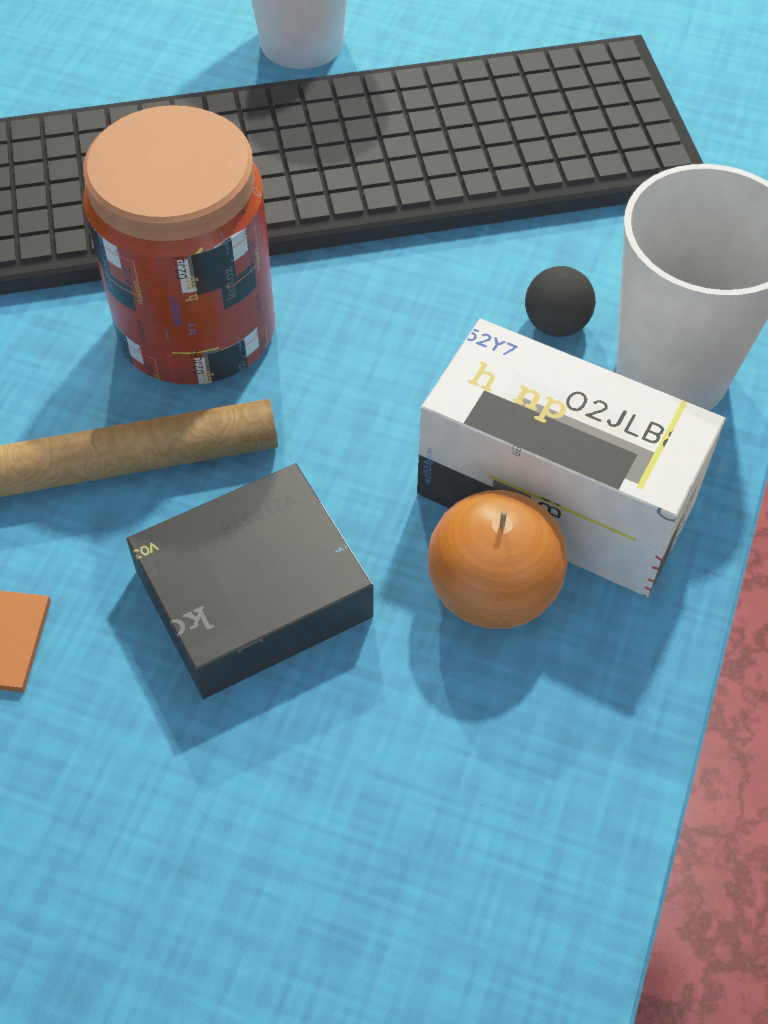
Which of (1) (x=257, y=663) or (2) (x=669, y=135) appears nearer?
(1) (x=257, y=663)

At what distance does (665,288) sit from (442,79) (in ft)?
0.891

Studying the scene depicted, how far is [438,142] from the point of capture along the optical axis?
29.90 inches

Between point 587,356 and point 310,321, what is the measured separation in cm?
14.8

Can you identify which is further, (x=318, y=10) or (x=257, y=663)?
(x=318, y=10)

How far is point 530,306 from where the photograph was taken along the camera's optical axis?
685 millimetres

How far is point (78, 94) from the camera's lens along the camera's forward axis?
2.644ft

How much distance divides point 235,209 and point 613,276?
23.1 cm

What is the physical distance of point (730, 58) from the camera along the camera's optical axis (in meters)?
0.827

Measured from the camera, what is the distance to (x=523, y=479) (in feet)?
1.942

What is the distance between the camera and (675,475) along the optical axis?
56.8cm

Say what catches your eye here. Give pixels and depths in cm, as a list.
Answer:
- cup [701,249]: 65.7 cm
- ball [560,301]: 67.4 cm

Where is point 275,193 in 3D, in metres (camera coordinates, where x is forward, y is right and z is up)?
(0.736, -0.060, 0.177)

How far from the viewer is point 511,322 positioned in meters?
0.708

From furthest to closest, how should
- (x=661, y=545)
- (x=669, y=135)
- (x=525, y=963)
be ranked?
(x=669, y=135), (x=661, y=545), (x=525, y=963)

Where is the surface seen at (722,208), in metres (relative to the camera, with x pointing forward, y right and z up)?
(0.636, 0.163, 0.146)

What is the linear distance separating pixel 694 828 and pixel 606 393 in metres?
0.956

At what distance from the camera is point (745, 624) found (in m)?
1.566
